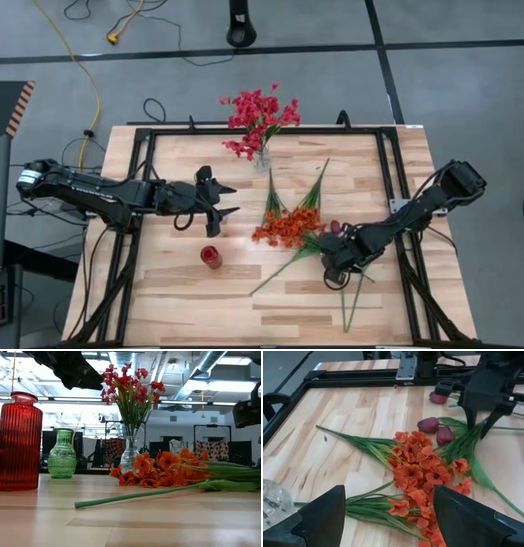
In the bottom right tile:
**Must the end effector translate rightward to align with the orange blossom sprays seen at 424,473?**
Yes

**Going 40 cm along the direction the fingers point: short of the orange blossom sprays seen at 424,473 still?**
No

